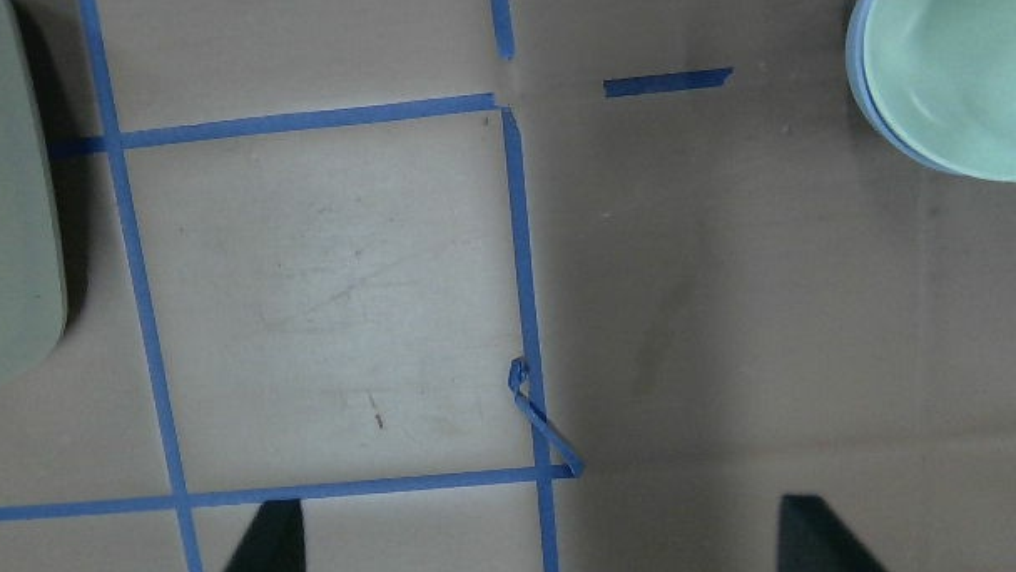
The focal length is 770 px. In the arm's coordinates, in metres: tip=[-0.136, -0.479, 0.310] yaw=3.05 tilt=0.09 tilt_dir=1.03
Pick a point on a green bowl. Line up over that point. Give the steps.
Green bowl: at (939, 22)
Where the gripper would land: (527, 223)
Gap right in the image ≈ 0.228 m
Gap up in the image ≈ 0.114 m
Image right, in the arm's axes = (cos(yaw), sin(yaw)) = (cos(3.05), sin(3.05)) = (-0.996, 0.091)
Image up, in the arm's axes = (-sin(yaw), cos(yaw)) = (-0.091, -0.996)
Move = gap right * image right + gap up * image up = 0.228 * (-0.996, 0.091) + 0.114 * (-0.091, -0.996) = (-0.237, -0.093) m
New position = tip + move = (-0.136, -0.479) + (-0.237, -0.093) = (-0.373, -0.572) m
Length of the move = sqrt((-0.237)^2 + (-0.093)^2) = 0.255 m
Lined up to begin with (within 0.02 m)? 0.255 >= 0.02, so no
